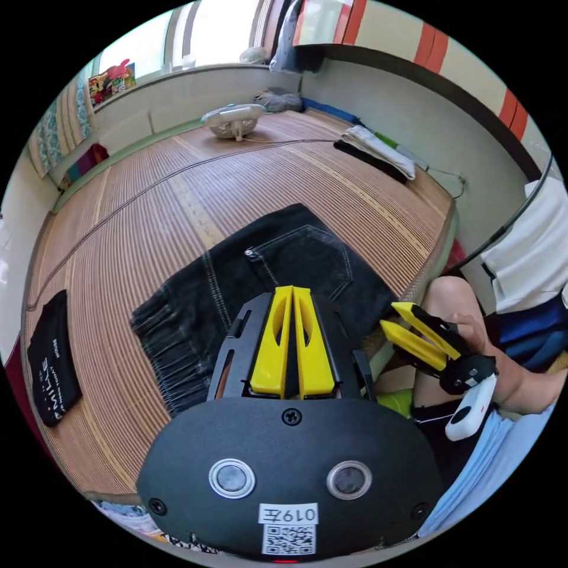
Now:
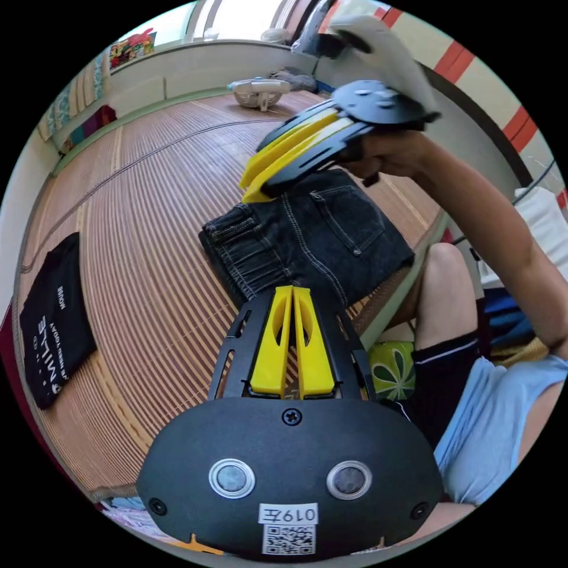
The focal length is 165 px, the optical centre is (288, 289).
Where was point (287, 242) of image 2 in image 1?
[208, 327]
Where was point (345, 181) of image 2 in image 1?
[304, 222]
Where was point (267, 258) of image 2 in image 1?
[185, 348]
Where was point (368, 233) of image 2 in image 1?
[326, 295]
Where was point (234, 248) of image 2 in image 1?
[156, 337]
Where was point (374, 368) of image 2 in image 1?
hidden
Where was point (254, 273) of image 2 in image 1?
[172, 365]
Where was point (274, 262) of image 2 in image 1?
[191, 353]
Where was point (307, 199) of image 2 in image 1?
[242, 262]
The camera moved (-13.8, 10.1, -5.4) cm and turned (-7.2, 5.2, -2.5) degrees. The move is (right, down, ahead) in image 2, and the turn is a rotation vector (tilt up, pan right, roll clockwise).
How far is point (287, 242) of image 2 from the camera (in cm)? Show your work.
In image 1: (208, 327)
Lens distortion: too large to triangulate
Depth by eye ≈ 27.2 cm
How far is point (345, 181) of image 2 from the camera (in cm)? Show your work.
In image 1: (304, 222)
Lens distortion: too large to triangulate
Depth by eye ≈ 36.3 cm
